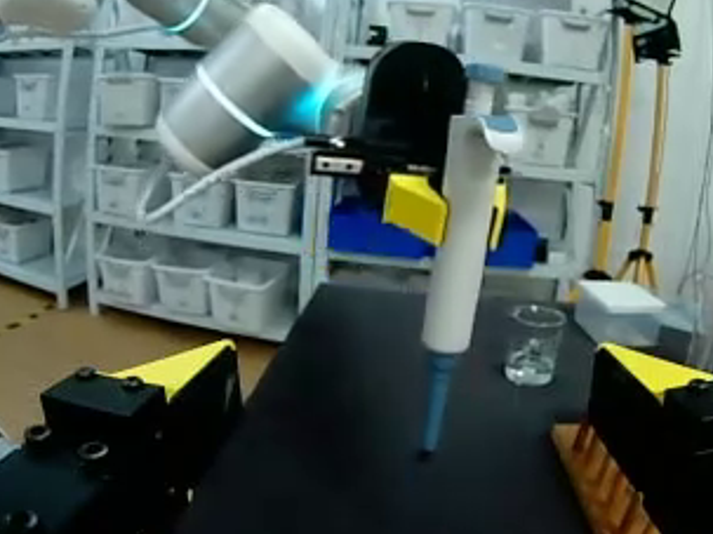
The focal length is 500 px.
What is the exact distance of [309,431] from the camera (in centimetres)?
44.9

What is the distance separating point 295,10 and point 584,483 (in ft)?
7.119

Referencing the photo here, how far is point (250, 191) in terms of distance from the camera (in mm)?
2118

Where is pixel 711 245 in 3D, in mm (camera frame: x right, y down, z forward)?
(2029, -38, 2338)

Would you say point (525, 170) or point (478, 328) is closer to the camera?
point (478, 328)

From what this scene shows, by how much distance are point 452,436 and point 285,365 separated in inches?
8.52

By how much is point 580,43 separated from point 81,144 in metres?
2.658

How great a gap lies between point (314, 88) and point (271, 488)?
344 millimetres

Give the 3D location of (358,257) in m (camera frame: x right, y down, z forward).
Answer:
(0.009, -0.039, 2.041)

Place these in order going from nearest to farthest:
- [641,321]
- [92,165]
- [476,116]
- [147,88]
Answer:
[476,116] → [641,321] → [147,88] → [92,165]

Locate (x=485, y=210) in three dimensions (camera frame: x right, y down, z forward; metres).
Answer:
(0.059, -0.025, 0.221)

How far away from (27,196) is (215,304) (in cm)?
131.9

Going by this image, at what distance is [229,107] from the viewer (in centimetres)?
41.5

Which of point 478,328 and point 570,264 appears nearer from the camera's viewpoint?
point 478,328

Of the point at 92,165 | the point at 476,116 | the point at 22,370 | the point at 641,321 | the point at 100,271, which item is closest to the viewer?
the point at 476,116

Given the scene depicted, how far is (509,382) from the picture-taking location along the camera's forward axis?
22.05 inches

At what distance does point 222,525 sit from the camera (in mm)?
315

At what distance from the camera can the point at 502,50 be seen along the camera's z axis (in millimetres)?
1832

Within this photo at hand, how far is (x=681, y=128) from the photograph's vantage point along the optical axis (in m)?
2.204

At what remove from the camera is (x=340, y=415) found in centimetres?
48.3

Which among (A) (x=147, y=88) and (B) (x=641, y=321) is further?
(A) (x=147, y=88)

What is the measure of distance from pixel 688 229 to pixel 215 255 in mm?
2561

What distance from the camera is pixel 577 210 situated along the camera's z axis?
7.400ft
